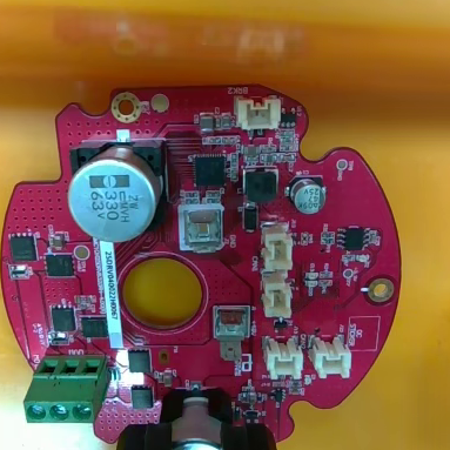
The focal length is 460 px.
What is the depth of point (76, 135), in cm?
10.2
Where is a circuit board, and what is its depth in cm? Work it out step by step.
Location: (291, 276)
Edge pixels: (1, 266), (399, 261)
Apparent size = √((399 - 1)² + (266 - 261)²) = 398 px
True size ≈ 10.0 cm
Depth = focal length × true size / apparent size = 460 × 10.0 / 398 = 11.6 cm
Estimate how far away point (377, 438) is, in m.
0.137
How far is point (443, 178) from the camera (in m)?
0.117
